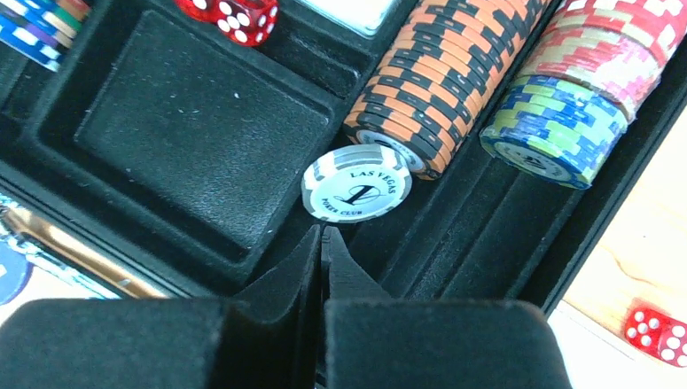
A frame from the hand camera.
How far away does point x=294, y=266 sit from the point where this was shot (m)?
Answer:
Approximately 0.102 m
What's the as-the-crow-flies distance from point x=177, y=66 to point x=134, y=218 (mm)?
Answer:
Approximately 66 mm
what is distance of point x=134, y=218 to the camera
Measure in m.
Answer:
Approximately 0.142 m
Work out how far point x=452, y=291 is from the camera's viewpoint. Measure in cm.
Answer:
Approximately 15.8 cm
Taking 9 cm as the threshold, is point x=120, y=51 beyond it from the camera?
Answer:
Yes
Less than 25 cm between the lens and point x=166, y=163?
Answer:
Yes
